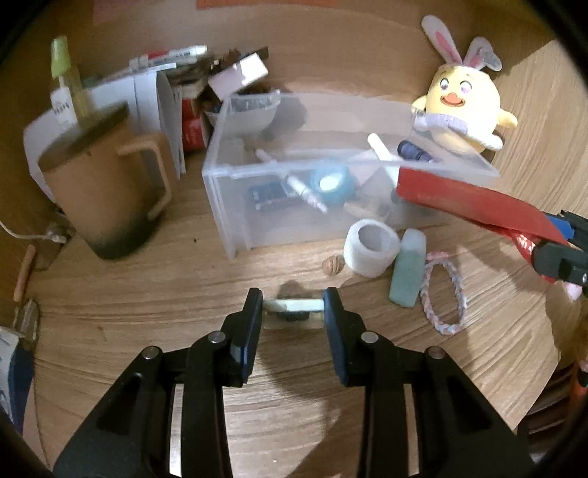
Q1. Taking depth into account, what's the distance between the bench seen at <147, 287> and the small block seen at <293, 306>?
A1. 0.117 m

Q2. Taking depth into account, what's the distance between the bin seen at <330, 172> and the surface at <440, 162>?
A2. 0.202 m

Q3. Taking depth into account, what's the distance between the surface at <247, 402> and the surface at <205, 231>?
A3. 0.139 m

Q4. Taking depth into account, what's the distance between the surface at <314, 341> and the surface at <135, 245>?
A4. 0.165 m

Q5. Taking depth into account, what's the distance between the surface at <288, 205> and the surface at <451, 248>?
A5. 0.164 m

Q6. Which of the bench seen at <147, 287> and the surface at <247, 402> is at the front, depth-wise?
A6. The surface at <247, 402>

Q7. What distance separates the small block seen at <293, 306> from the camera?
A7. 0.122 m

